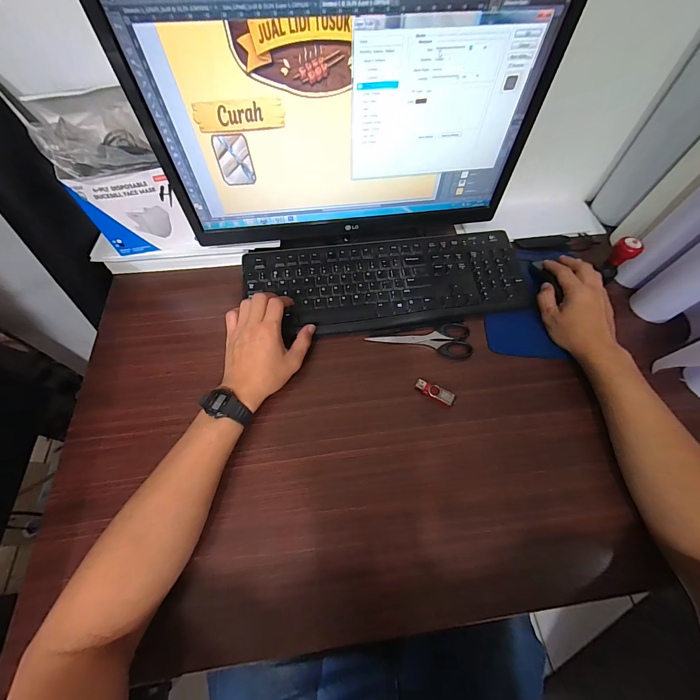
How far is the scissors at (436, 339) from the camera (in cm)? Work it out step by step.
Edge pixels: (364, 340), (467, 340)
Real size parallel to the image plane ~ 15.2 cm
Size in pixels = 467 - 364 = 103 px
Focal length ~ 310 px
Depth = focal length * real size / size in pixels = 310 * 15.2 / 103 = 45.7 cm
